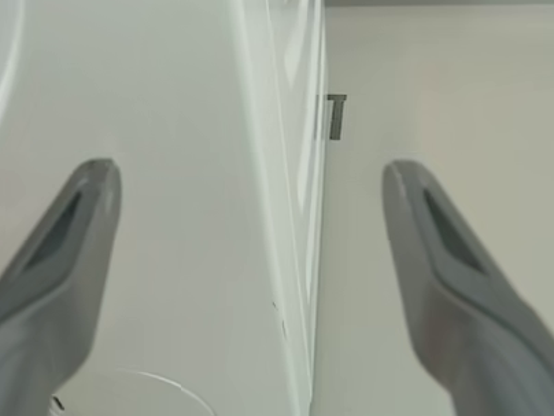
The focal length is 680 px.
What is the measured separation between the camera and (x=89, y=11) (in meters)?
0.214

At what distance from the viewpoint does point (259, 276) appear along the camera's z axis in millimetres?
312

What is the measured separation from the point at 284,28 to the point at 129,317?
0.164 metres

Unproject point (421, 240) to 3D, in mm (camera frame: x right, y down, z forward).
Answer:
(18, 4, 90)

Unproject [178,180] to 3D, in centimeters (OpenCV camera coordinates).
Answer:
(-4.0, -1.1, 27.0)

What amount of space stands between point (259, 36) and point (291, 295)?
0.531 ft

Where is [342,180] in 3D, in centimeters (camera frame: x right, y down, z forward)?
(6.2, -2.7, 66.8)

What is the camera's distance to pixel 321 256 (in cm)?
60.4

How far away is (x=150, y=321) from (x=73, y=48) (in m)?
0.165

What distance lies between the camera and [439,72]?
78.1cm

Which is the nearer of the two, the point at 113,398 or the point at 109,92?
the point at 109,92

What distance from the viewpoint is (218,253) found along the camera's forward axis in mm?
302

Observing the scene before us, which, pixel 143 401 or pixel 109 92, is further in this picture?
pixel 143 401

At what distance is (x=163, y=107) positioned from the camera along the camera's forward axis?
243 millimetres

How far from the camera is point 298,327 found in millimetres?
393

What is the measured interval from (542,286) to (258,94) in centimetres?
40.7

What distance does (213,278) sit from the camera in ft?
1.037

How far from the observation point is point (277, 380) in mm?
380

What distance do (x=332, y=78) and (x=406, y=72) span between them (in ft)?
0.283

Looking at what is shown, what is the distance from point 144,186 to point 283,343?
12.4 cm
